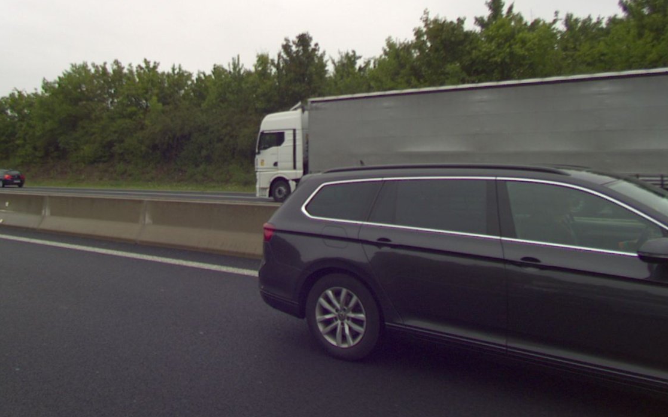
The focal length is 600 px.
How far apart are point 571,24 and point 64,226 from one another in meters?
36.9

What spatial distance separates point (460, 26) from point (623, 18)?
8.19 m

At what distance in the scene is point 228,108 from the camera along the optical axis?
45054mm

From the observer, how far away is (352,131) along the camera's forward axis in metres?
22.2

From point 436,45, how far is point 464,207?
106ft

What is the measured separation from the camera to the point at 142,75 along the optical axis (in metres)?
51.7

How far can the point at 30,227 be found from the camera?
12802 mm

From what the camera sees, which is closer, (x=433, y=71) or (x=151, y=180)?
(x=433, y=71)

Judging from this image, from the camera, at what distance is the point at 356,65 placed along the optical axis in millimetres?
47366

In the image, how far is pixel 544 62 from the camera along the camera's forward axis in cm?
3489

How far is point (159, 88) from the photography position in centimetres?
4808

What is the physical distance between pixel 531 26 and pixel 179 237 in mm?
31249

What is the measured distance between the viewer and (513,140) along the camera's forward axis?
19304 millimetres

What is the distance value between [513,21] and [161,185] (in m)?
25.4

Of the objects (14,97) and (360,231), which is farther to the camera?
(14,97)

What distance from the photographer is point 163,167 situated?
45061mm

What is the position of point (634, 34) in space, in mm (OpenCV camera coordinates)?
(13394, -7738, 28953)

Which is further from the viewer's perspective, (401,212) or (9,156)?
(9,156)

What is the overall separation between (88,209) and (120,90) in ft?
144

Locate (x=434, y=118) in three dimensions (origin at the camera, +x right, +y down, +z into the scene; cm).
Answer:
(330, -296, 2058)

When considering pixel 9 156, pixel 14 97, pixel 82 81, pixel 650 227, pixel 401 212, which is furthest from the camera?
pixel 14 97

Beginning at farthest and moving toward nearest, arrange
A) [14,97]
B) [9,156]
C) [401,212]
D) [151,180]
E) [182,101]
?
1. [14,97]
2. [9,156]
3. [182,101]
4. [151,180]
5. [401,212]

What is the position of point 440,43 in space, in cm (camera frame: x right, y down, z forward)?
(603, -930, 3522)
